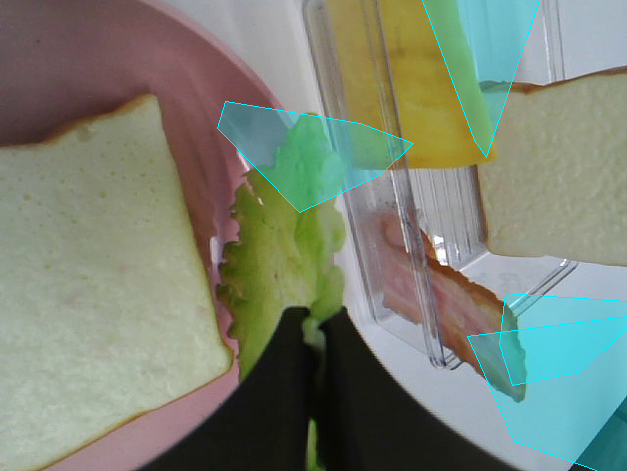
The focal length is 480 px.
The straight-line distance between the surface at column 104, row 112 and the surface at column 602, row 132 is 0.228 meters.
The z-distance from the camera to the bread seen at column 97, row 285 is 0.156 meters.
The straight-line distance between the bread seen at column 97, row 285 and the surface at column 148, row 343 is 0.028 meters.
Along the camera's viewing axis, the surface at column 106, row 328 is 0.159 meters out.
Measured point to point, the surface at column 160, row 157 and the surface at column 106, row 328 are 0.059 meters apart.
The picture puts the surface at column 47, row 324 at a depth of 0.149 meters.
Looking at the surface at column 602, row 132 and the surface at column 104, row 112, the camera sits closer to the surface at column 104, row 112.
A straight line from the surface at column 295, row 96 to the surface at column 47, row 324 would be 0.139 meters long.
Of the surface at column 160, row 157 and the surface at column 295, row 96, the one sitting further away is the surface at column 295, row 96.
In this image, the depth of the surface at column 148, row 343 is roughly 0.168 meters.
